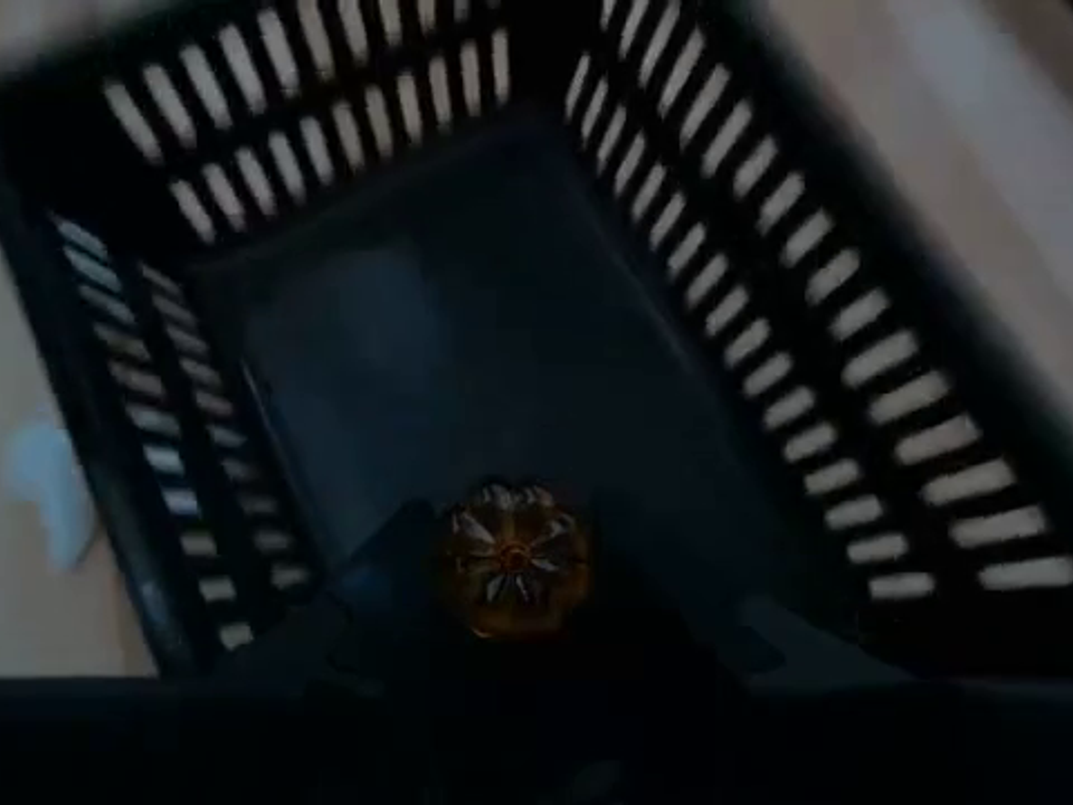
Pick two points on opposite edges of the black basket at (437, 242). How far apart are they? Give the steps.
Real size ≈ 13.2 cm
Edges: (33, 334), (988, 339)
Size in the image = sqrt((988 - 33)^2 + (339 - 334)^2) = 955 px
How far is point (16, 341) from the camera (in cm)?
17.8
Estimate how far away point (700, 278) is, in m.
0.15
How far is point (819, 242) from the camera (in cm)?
11.8
